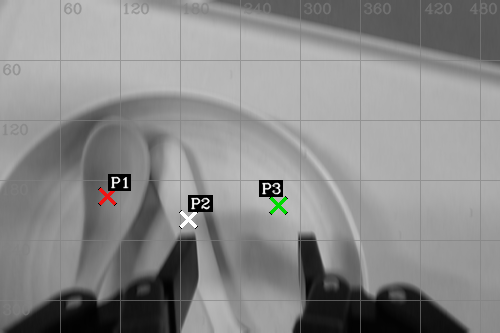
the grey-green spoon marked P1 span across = 3 centimetres
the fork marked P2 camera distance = 19 centimetres
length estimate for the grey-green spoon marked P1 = 7 centimetres
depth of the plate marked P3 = 20 centimetres
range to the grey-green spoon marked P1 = 19 centimetres
